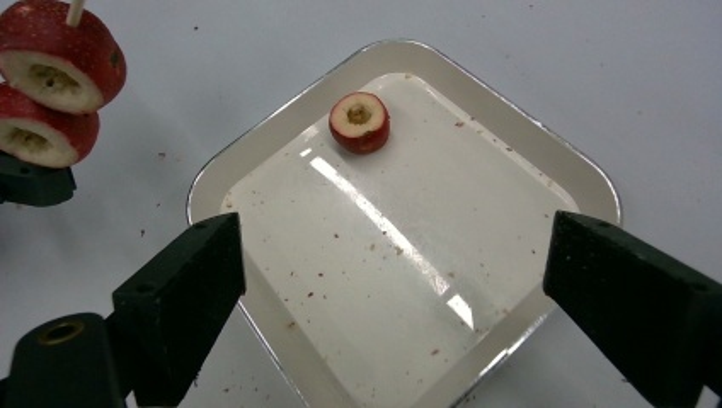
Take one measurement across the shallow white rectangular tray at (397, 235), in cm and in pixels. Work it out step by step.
Physical size: about 15.0 cm
Edge pixels: (264, 342), (523, 112)
Size in pixels = sqrt((523 - 264)^2 + (342 - 112)^2) = 346 px
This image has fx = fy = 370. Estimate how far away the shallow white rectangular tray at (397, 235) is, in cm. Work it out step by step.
Depth = focal length * physical size / size in pixels = 370 * 15.0 / 346 = 16.0 cm
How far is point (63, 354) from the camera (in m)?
0.053
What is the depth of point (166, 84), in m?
0.235
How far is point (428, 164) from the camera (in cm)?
18.2
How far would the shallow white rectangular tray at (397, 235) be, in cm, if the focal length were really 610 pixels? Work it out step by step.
Depth = focal length * physical size / size in pixels = 610 * 15.0 / 346 = 26.4 cm
